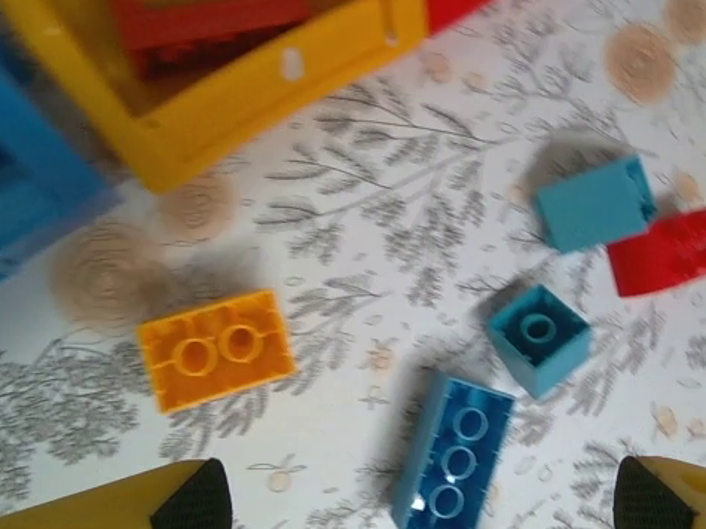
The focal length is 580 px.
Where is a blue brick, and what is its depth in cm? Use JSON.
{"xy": [440, 495], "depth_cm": 23.3}
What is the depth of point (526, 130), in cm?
26.8
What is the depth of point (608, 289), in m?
0.277
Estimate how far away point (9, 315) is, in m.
0.210
